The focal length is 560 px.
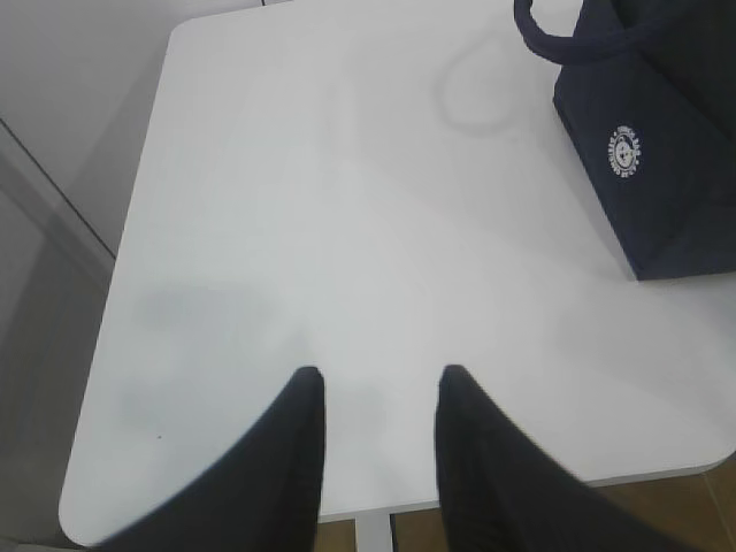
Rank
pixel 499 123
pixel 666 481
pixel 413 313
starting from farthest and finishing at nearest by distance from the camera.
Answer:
pixel 499 123, pixel 413 313, pixel 666 481

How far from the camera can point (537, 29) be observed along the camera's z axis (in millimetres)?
352

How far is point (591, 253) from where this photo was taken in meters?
0.413

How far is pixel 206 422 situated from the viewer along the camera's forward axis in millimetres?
379

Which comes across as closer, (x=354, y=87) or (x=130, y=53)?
(x=354, y=87)

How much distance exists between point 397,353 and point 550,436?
0.109 meters

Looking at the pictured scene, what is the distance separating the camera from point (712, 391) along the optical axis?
1.119 ft

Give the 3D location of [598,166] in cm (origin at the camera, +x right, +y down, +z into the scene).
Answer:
(17.4, -6.9, 43.0)

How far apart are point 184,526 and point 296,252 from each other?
1.294 feet

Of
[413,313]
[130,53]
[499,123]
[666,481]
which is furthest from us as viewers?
[130,53]

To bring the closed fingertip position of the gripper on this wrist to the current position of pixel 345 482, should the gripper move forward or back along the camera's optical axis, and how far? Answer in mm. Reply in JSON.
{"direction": "forward", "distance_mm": 222}

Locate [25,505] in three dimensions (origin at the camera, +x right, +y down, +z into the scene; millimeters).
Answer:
(-392, 284, 652)

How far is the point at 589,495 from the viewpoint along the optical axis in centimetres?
7.3

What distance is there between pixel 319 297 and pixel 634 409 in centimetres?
22.3

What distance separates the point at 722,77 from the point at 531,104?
24.0 cm

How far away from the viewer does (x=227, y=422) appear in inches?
14.85

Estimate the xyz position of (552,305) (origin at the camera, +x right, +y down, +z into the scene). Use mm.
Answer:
(128, 33, 393)

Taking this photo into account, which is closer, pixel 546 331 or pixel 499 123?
pixel 546 331

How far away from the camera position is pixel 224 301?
0.438 metres

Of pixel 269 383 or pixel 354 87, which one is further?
pixel 354 87

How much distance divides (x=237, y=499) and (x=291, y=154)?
18.83 inches

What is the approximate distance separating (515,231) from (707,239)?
12.8cm

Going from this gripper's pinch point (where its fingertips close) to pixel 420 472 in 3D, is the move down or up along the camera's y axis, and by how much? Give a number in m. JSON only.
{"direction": "down", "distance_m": 0.093}

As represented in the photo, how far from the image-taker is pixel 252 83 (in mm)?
609

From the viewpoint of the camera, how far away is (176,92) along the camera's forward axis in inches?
24.42

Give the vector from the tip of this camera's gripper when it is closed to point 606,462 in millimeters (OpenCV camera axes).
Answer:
(134, 82, 207)

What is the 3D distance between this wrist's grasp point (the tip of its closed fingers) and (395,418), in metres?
0.251
